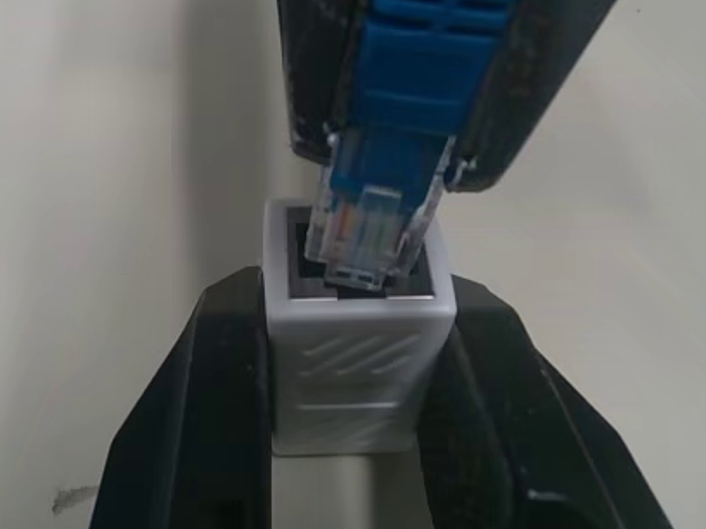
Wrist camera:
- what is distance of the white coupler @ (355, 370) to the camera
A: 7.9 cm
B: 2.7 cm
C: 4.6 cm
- A
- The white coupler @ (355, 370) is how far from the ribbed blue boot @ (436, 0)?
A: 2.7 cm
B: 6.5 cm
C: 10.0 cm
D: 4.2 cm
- D
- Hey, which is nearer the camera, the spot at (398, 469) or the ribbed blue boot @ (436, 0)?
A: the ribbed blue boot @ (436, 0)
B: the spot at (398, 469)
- A
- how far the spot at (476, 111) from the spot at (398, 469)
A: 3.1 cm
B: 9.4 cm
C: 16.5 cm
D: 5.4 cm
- D
